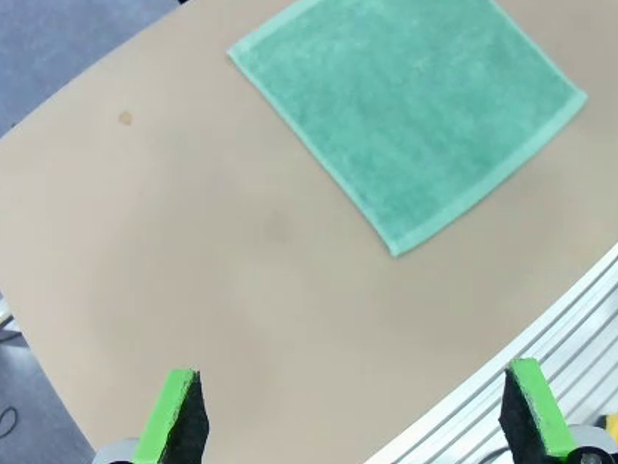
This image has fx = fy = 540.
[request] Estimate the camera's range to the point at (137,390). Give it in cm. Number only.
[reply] 57.4
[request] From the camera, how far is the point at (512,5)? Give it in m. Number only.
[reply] 0.668
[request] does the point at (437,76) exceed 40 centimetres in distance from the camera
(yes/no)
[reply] Yes.
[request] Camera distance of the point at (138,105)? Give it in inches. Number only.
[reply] 25.5
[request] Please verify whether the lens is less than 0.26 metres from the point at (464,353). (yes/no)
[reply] No.
